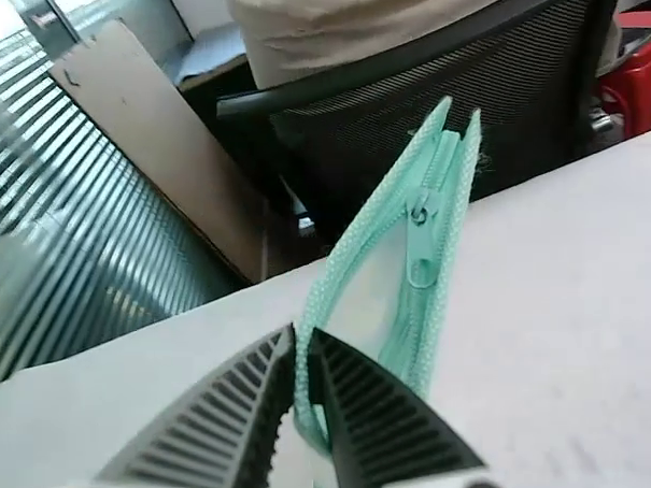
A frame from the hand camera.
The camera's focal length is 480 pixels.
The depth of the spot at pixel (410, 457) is 90 mm.
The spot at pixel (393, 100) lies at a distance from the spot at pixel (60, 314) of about 632 mm.
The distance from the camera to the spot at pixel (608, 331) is 352 mm.
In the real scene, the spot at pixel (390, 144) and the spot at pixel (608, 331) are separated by 347 mm, point to point.
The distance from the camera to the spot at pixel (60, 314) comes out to 801 mm.
